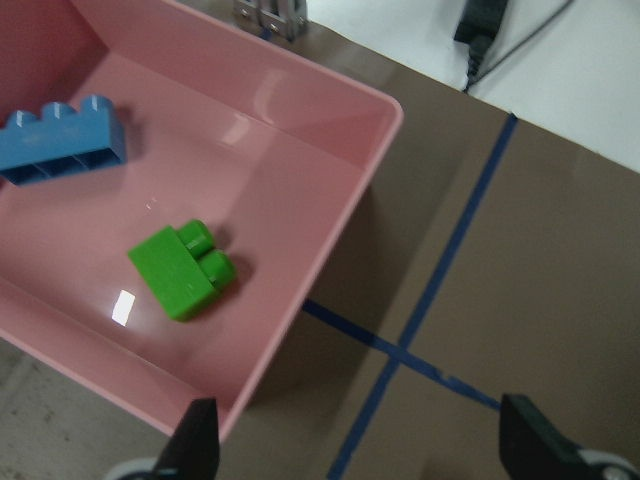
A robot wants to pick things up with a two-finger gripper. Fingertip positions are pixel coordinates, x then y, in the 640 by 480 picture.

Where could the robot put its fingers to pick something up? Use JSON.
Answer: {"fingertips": [[149, 300], [233, 239]]}

